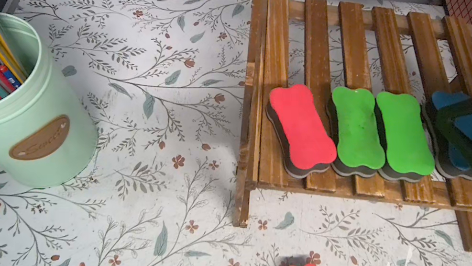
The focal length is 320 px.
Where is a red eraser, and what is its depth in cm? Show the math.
Pixel: (301, 124)
Opposite edges: (286, 87), (315, 171)
Span in the image = sqrt((315 - 286)**2 + (171 - 87)**2) = 89 px
Real span ~ 7.0 cm
Depth = focal length * real span / span in the image = 320 * 7.0 / 89 = 25.2 cm
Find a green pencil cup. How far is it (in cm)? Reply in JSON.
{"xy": [3, 108], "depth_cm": 26.1}
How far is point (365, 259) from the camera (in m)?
0.38
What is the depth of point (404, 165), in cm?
25.0
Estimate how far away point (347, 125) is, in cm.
26.1
